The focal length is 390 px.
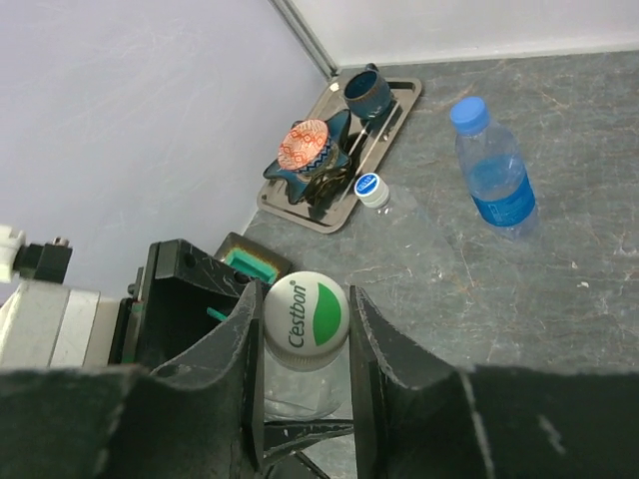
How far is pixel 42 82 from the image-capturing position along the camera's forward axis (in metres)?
0.589

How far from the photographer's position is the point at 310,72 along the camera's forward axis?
0.937 meters

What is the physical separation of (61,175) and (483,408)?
0.752 meters

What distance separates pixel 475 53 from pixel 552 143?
0.258m

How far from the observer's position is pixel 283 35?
862 millimetres

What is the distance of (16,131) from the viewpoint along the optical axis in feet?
1.905

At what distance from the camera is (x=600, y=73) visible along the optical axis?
0.547 metres

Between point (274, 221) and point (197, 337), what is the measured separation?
601 millimetres

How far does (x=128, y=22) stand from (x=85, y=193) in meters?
0.296

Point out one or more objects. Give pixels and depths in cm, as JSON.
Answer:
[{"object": "blue-labelled bottle", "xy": [494, 178], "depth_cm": 40.8}, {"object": "very short bottle", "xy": [371, 190], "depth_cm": 40.0}]

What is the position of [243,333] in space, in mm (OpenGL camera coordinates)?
(-18, -23, -95)

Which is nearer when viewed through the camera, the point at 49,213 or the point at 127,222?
the point at 49,213

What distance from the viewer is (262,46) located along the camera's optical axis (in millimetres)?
831

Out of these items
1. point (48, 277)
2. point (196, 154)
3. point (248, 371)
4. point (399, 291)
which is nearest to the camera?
point (248, 371)

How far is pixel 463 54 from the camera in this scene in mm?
711

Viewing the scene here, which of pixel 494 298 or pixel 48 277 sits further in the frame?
pixel 494 298

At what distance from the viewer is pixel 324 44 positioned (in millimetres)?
904

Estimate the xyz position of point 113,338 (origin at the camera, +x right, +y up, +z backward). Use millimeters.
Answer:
(-92, -44, -174)
